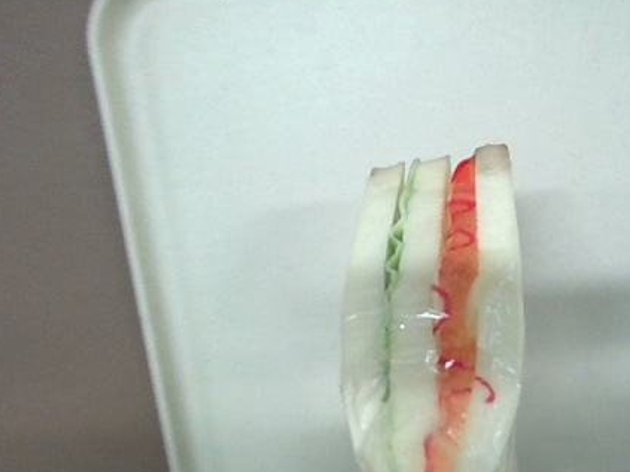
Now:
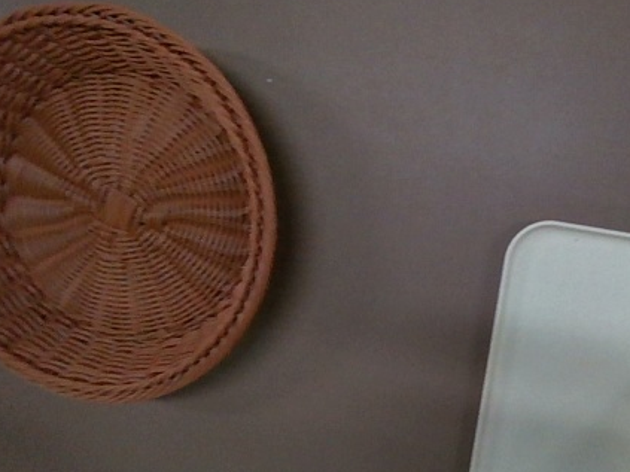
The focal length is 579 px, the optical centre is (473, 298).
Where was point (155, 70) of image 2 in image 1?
out of view
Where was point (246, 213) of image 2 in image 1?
out of view
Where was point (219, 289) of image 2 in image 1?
out of view
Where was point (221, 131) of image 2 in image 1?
out of view
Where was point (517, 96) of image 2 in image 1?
out of view
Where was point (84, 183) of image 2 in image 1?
out of view
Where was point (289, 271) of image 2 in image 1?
out of view
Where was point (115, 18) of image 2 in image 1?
out of view
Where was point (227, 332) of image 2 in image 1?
out of view
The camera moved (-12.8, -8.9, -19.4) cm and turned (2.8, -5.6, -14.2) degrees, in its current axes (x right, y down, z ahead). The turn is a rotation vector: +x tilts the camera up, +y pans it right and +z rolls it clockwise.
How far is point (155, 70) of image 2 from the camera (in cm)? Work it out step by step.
Match in image 1: out of view, so can't triangulate
Estimated depth: about 43.9 cm
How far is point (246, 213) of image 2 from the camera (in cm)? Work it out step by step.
Match in image 1: out of view, so can't triangulate
Estimated depth: about 45.6 cm
